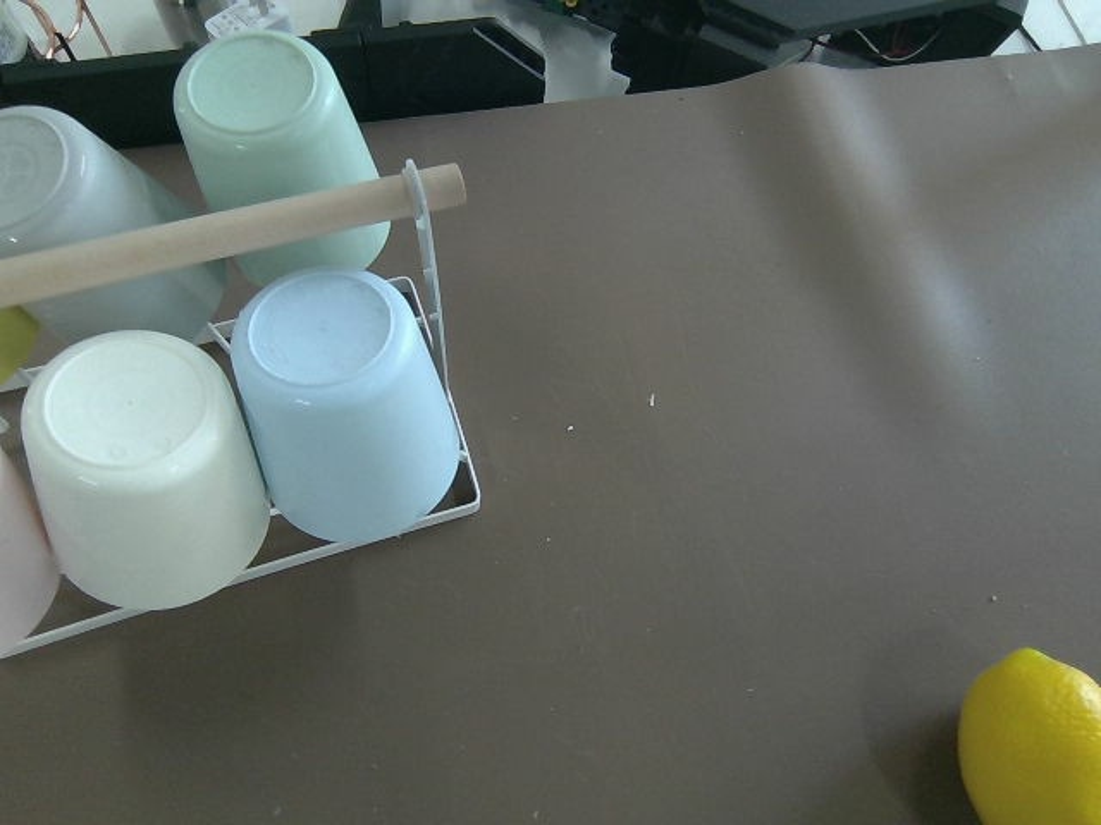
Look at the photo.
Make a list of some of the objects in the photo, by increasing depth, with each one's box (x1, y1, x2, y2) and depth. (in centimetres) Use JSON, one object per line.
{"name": "white cup", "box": [22, 332, 270, 608], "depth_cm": 22.9}
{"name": "light blue cup", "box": [232, 268, 459, 543], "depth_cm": 24.7}
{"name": "white wire cup rack", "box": [0, 160, 482, 658], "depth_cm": 25.4}
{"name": "white cup", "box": [0, 107, 227, 342], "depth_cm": 25.8}
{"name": "white cup", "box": [0, 452, 60, 653], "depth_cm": 26.8}
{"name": "white cup", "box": [174, 31, 389, 285], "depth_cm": 28.0}
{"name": "yellow lemon", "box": [958, 648, 1101, 825], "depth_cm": 33.1}

